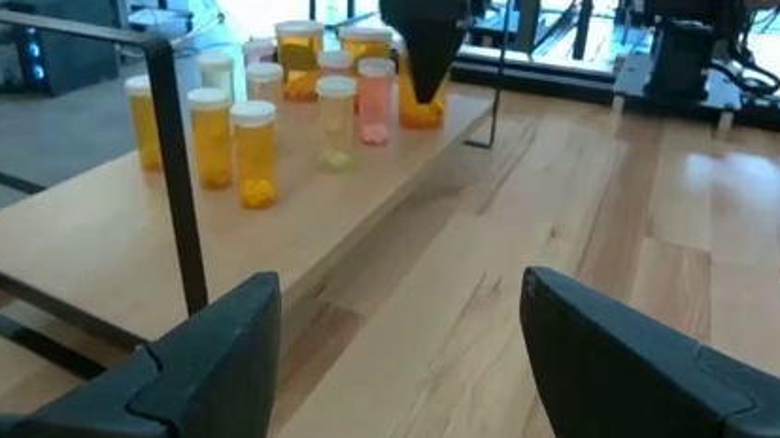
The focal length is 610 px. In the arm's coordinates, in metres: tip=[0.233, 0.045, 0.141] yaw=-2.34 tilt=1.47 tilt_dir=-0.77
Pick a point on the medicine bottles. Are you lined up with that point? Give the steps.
Medicine bottles: at (246, 129)
Going straight down, the gripper lands: below the image
Error right in the image ≈ -0.067 m
Error up in the image ≈ 0.256 m
Image right, in the arm's axes = (cos(yaw), sin(yaw)) = (cos(-2.34), sin(-2.34)) = (-0.696, -0.718)
Image up, in the arm's axes = (-sin(yaw), cos(yaw)) = (0.718, -0.696)
Move = error right * image right + error up * image up = -0.067 * (-0.696, -0.718) + 0.256 * (0.718, -0.696) = (0.230, -0.130) m
Target = tip + move = (0.233, 0.045) + (0.230, -0.130) = (0.463, -0.085) m
Distance to move = sqrt(0.230^2 + (-0.130)^2) = 0.264 m
Lined up (within 0.02 m)? 0.264 >= 0.02, so no
